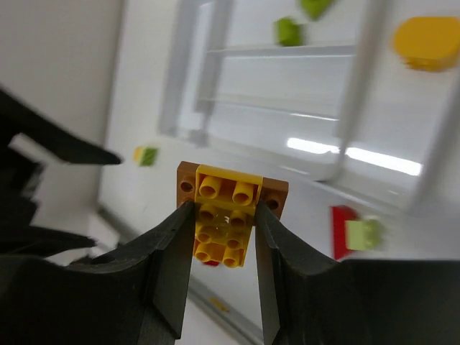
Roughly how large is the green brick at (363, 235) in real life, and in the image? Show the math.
True size ≈ 3.1 cm
Edges: (362, 220), (364, 250)
Size in the image = √((364 - 362)² + (250 - 220)²) = 30 px
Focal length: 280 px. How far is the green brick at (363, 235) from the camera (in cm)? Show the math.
Distance from the camera = focal length × true size / size in the image = 280 × 3.1 / 30 = 28.9 cm
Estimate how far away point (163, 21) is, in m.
0.640
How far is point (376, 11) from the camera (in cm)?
32.0
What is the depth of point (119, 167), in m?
0.770
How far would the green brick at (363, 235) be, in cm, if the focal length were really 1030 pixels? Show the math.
Distance from the camera = focal length × true size / size in the image = 1030 × 3.1 / 30 = 106.4 cm
